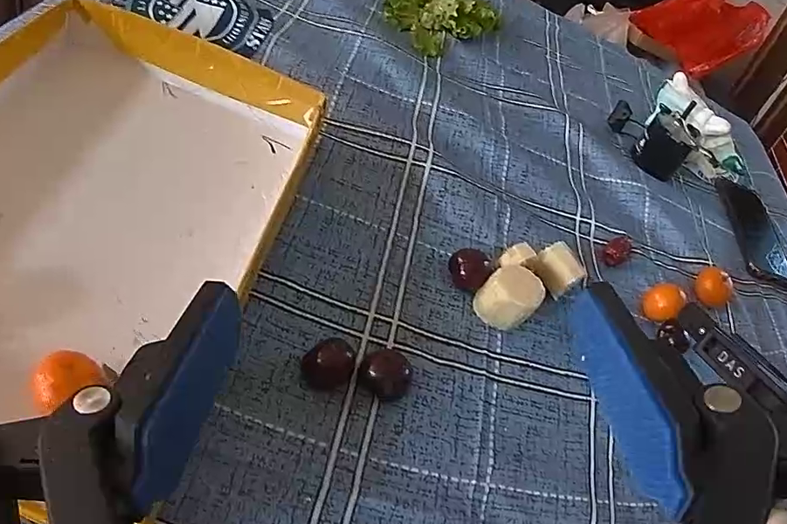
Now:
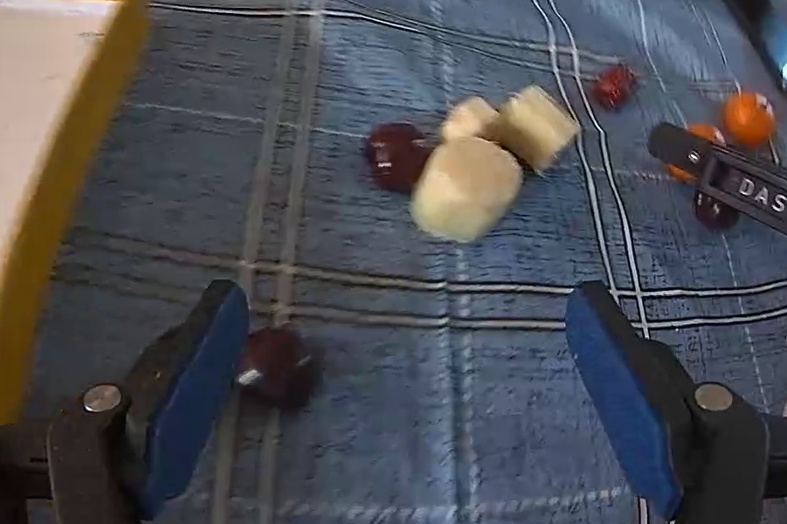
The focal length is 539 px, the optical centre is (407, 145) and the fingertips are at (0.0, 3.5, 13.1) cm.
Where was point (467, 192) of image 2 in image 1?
[512, 297]
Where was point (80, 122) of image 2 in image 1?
[284, 204]
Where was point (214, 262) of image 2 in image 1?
[350, 308]
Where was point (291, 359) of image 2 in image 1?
[399, 370]
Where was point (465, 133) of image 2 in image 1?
[514, 262]
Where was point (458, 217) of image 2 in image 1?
[503, 312]
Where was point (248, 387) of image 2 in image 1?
[369, 381]
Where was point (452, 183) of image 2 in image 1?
[503, 290]
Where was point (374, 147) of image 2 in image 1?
[456, 260]
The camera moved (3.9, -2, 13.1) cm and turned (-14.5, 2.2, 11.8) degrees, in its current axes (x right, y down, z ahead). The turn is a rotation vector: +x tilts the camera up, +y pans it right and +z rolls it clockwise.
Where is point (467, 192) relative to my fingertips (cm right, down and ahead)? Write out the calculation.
Same point in image 1: (512, 297)
Lens distortion: too large to triangulate
Estimated depth ~ 20.1 cm
Right of the camera = (x - centre x) * depth / focal length = (467 - 407) * 20.1 / 539 = 2.2 cm
Down from the camera = (y - centre y) * depth / focal length = (192 - 145) * 20.1 / 539 = 1.8 cm
From the fingertips = (right, down, depth) - fingertips = (2.2, 1.8, 20.1) - (0.0, 3.5, 13.1) = (2.2, -1.7, 7.0) cm
Would the fingertips close on that exact spot? no
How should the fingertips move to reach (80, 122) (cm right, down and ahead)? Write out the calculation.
Same point in image 1: (284, 204)
Lens distortion: too large to triangulate
Estimated depth ~ 17.5 cm
Right of the camera ~ -12.3 cm
Down from the camera ~ -0.8 cm
From the fingertips = (right, down, depth) - fingertips = (-12.3, -0.8, 17.5) - (0.0, 3.5, 13.1) = (-12.3, -4.3, 4.4) cm
Would the fingertips close on that exact spot? no
